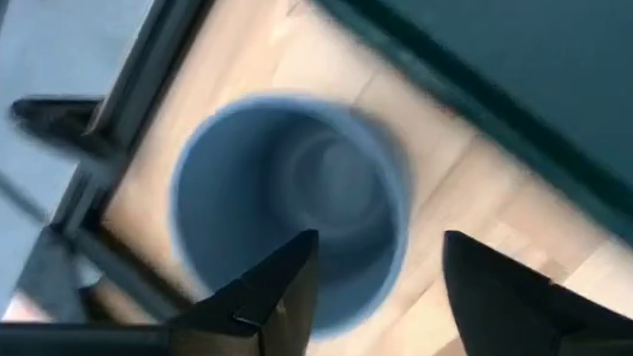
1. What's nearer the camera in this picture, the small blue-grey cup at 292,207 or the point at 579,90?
the point at 579,90
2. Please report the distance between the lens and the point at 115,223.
27.2 cm
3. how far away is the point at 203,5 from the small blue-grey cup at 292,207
12.8 cm
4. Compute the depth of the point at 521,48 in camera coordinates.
18.4 cm
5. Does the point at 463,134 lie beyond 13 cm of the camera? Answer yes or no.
yes
